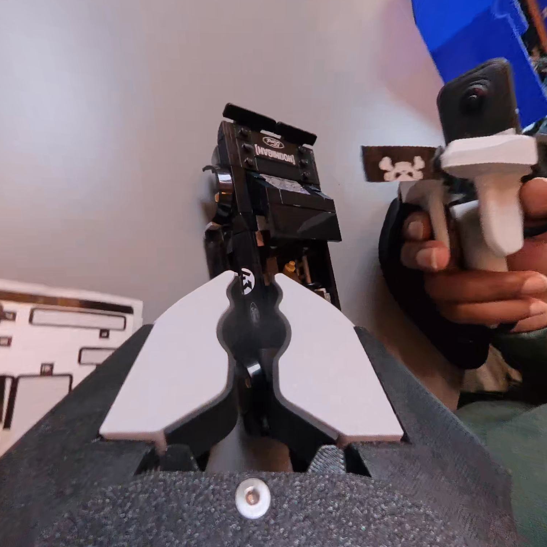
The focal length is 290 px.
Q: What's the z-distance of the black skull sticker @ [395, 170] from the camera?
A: 12.7 cm
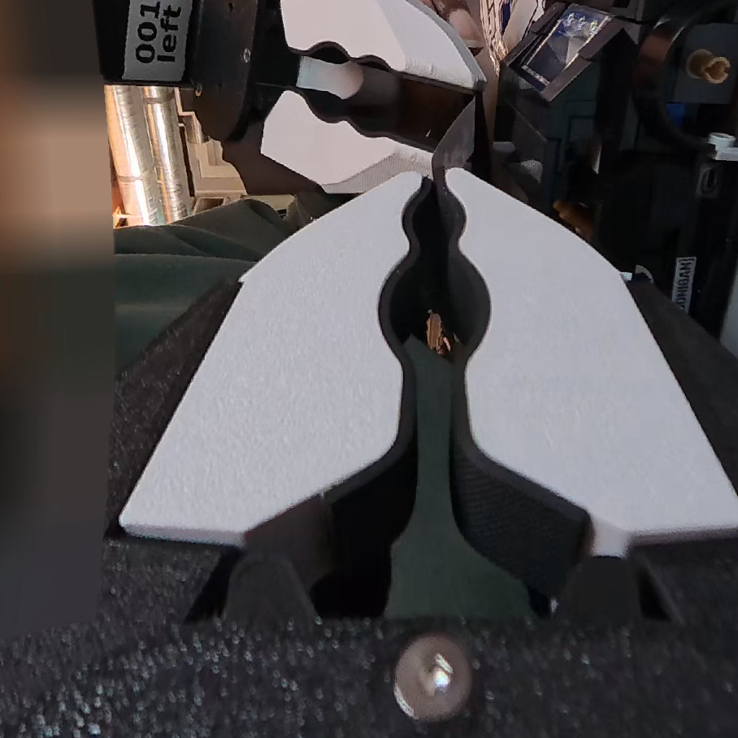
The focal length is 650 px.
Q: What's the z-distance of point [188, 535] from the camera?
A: 7.1 cm
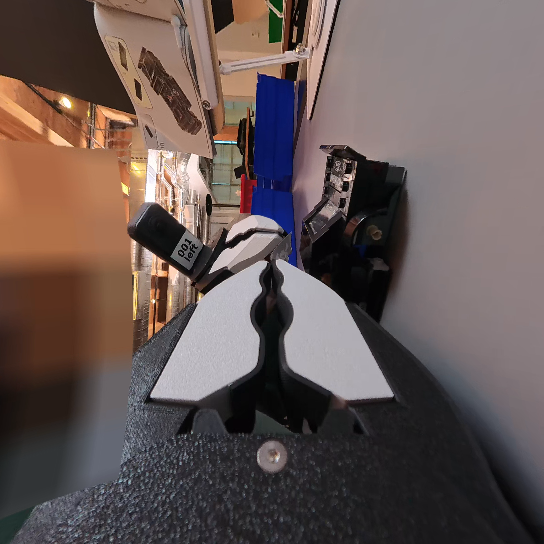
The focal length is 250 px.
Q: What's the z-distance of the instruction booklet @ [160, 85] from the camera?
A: 37.3 cm
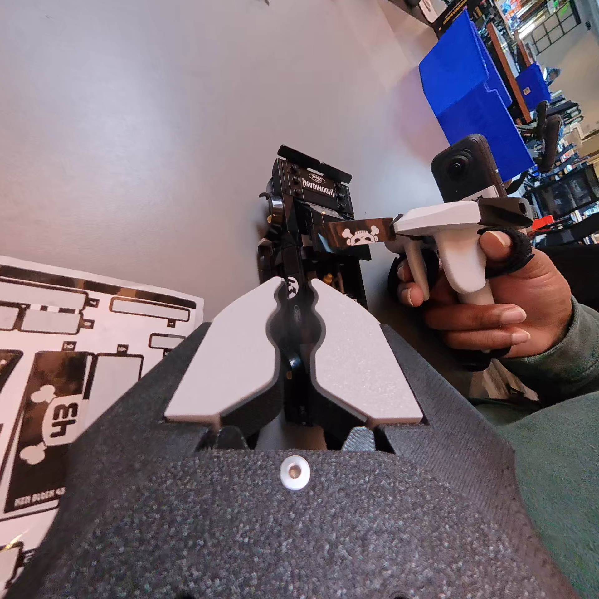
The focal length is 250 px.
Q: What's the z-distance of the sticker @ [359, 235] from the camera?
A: 14.2 cm
